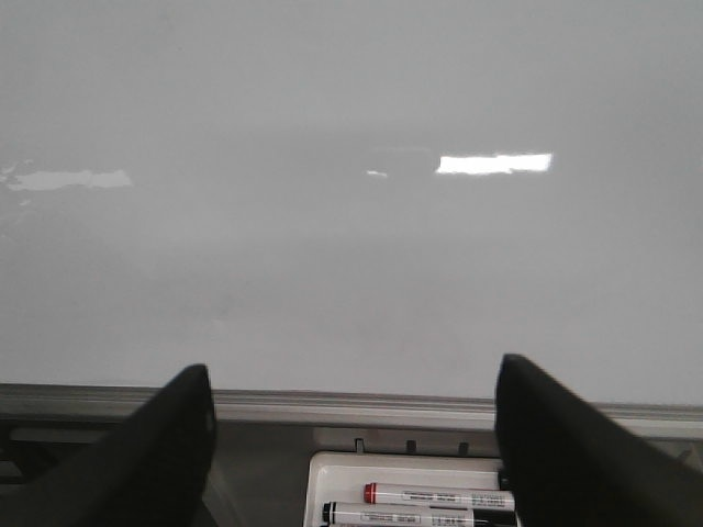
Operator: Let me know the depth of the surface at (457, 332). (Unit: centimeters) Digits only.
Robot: 29.3
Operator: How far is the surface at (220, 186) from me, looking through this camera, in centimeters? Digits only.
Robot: 28.9
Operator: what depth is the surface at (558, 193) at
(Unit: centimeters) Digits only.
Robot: 27.2
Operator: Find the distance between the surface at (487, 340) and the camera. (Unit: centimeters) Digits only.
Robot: 29.2
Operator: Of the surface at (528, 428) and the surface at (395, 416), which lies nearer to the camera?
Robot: surface at (528, 428)
